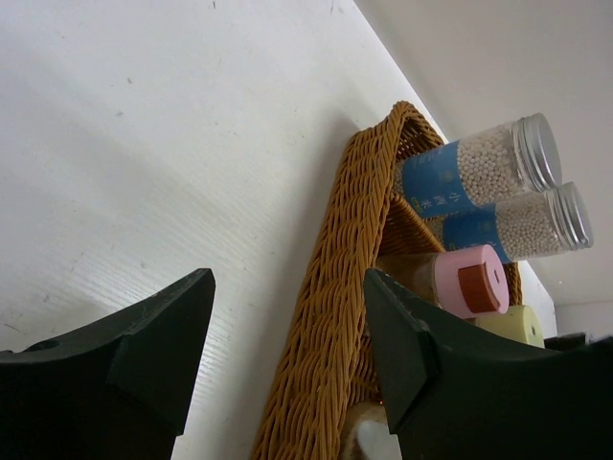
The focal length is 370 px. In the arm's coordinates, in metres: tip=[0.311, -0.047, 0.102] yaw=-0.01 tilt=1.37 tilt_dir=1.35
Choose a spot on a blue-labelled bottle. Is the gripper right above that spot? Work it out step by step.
Blue-labelled bottle: at (510, 160)
Spot straight below the gripper: (175, 308)
Error right in the picture ≈ 0.170 m
Error up in the picture ≈ 0.112 m
Picture right, in the arm's axes = (cos(yaw), sin(yaw)) = (cos(-0.01), sin(-0.01)) = (1.000, -0.010)
Picture up, in the arm's axes = (-sin(yaw), cos(yaw)) = (0.010, 1.000)
Move = error right · picture right + error up · picture up = 0.170 · (1.000, -0.010) + 0.112 · (0.010, 1.000) = (0.171, 0.110) m
New position = tip + move = (0.311, -0.047) + (0.171, 0.110) = (0.482, 0.063) m
Length of the move = √(0.171² + 0.110²) = 0.203 m
Lined up (within 0.02 m)? 0.203 ≥ 0.02, so no
